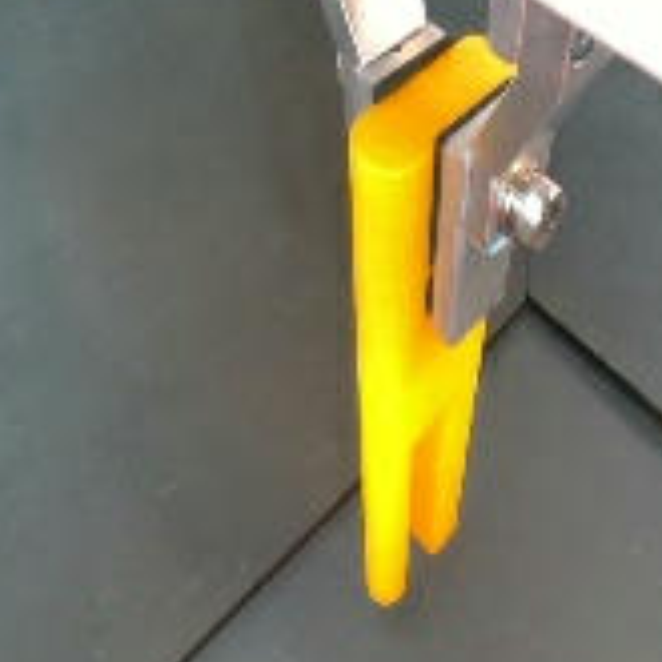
How far away does point 122,174 sit from the point where this was shot? Tell me briefly.
The depth is 10.4 inches.

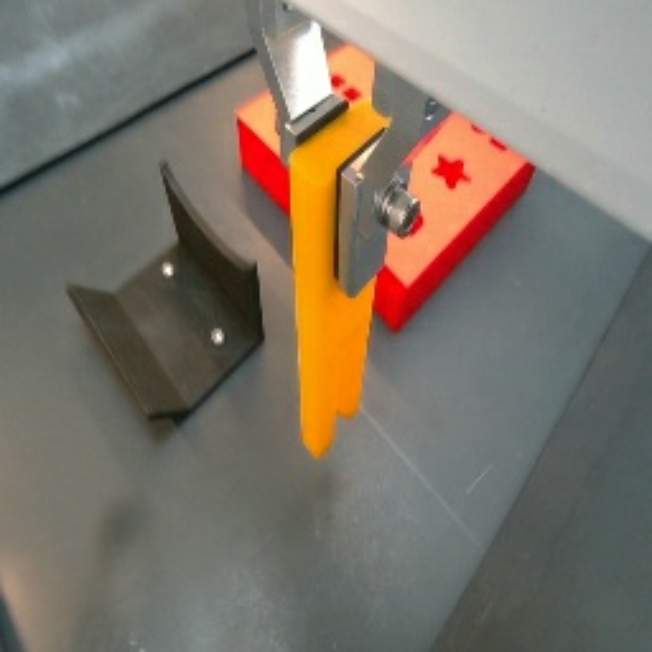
How far away does point 434,189 sit from the point where this was shot? Tell me briefly.
The depth is 14.3 inches.

